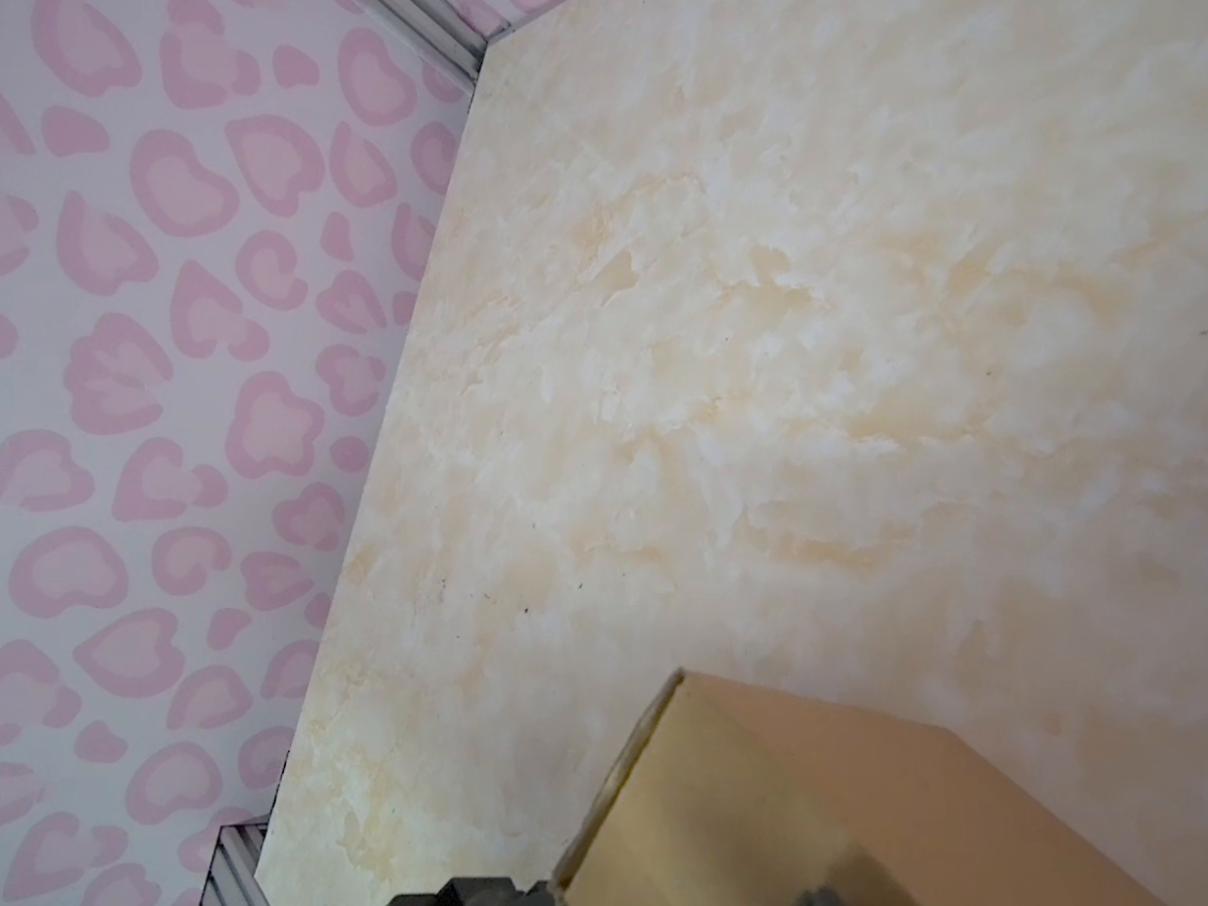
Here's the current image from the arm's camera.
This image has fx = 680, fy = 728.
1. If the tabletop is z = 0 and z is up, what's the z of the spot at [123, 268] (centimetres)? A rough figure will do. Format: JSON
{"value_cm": 18}
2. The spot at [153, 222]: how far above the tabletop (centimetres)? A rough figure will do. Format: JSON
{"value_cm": 17}
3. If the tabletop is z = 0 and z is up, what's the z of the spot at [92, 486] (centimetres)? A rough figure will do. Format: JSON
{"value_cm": 16}
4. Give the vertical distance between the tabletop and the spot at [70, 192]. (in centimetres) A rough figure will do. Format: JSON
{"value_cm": 22}
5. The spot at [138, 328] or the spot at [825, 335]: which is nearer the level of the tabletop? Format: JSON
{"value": "spot at [825, 335]"}
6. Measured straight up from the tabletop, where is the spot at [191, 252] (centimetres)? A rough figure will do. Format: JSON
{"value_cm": 15}
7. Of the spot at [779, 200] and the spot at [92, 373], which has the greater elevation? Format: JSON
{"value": "spot at [92, 373]"}
